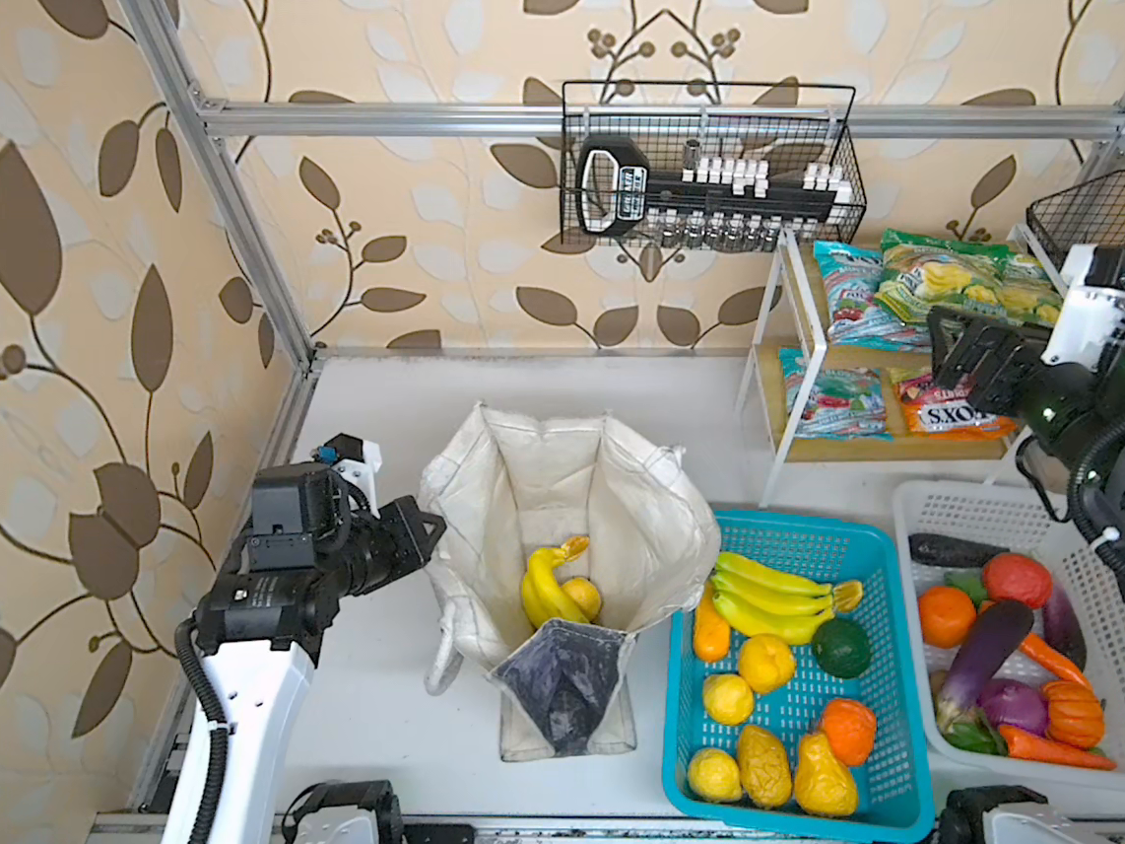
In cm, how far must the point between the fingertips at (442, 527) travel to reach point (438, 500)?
3.0
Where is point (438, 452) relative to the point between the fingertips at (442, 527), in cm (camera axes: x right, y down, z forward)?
-0.4, -7.9, 0.0
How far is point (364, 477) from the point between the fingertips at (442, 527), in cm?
11.0
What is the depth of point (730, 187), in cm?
83.5
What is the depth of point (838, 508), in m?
1.044
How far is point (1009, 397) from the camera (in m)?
0.568
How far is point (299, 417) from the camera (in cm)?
116.3
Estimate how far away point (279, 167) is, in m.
1.003
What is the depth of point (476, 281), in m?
1.152
